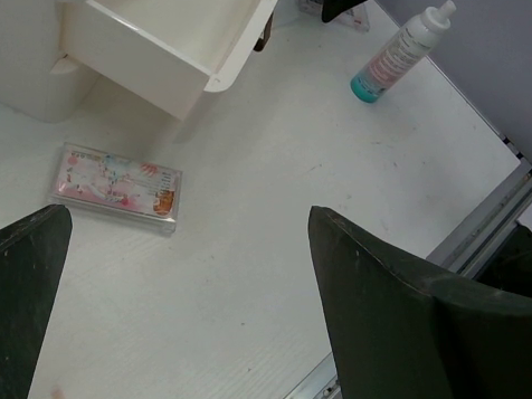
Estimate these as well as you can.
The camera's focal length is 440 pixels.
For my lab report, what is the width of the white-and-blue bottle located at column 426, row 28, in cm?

4

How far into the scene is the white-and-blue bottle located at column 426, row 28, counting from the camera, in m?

0.49

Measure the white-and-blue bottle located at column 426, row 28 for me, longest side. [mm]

156

